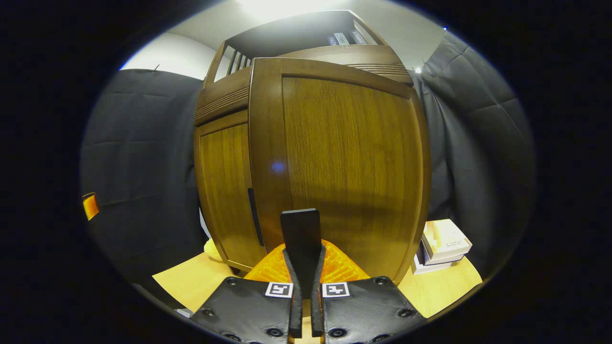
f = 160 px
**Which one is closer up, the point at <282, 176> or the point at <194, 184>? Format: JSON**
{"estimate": "point at <282, 176>"}

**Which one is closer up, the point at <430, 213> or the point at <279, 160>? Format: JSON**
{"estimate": "point at <279, 160>"}

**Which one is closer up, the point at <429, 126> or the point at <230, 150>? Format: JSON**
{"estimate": "point at <230, 150>"}

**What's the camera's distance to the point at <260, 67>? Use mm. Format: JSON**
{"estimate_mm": 137}

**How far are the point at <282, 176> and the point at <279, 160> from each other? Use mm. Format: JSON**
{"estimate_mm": 19}

